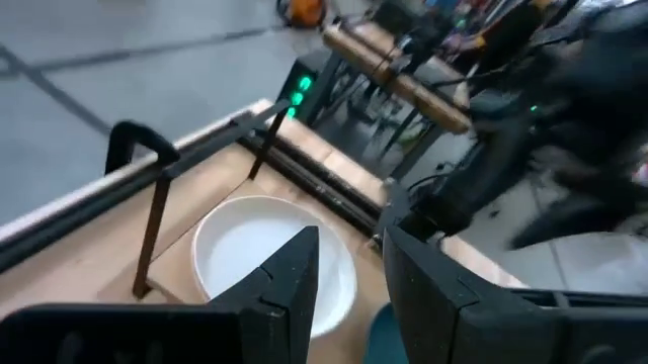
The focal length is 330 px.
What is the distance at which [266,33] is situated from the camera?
11.087ft

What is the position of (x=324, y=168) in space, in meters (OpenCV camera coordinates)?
(-0.003, -0.031, 0.618)

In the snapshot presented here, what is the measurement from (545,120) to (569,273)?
10.186ft

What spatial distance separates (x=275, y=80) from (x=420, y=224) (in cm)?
252.9

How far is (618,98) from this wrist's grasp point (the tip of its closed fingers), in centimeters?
20.6

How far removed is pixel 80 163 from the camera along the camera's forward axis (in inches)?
55.08

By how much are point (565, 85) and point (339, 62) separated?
1.638 metres

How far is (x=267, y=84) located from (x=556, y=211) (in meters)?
2.687

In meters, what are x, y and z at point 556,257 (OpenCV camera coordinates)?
(1.941, 0.614, 2.735)

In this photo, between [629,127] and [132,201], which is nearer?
[629,127]

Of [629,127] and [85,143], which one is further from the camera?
[85,143]

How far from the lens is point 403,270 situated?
8.5 cm

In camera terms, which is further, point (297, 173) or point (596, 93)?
point (297, 173)

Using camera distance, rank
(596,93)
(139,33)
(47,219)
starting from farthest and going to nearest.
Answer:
(139,33)
(47,219)
(596,93)

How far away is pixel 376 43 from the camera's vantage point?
157.1cm

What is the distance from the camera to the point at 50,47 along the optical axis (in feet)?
5.919

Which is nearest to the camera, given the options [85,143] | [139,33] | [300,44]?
[85,143]

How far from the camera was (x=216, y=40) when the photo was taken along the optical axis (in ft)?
9.122

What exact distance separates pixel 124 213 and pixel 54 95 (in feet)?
5.542

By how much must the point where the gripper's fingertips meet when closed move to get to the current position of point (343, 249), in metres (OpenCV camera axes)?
(0.012, 0.063, 0.306)

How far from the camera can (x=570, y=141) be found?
9.30 inches

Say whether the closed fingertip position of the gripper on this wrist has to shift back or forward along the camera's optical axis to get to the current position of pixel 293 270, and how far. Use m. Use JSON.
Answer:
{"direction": "back", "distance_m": 0.037}

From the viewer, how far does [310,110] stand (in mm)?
2008

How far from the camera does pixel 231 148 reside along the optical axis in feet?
1.862

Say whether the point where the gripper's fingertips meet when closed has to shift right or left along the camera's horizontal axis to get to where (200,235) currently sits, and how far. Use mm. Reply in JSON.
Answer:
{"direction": "left", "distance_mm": 141}

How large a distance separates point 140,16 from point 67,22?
1.791ft

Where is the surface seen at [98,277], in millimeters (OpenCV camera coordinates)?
(-233, 95, 333)
